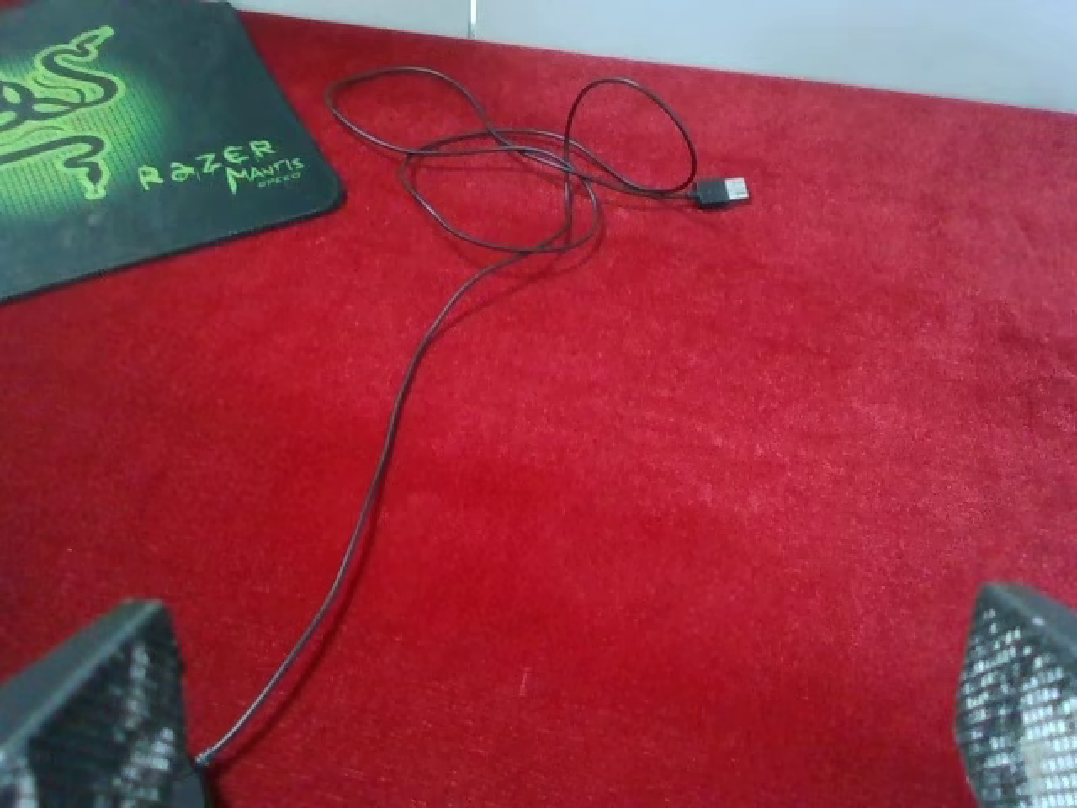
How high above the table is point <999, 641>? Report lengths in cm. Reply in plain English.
It's 25.5 cm up.

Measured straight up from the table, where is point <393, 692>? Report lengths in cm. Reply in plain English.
Its height is 0.0 cm.

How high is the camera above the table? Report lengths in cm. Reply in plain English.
It's 36.3 cm up.

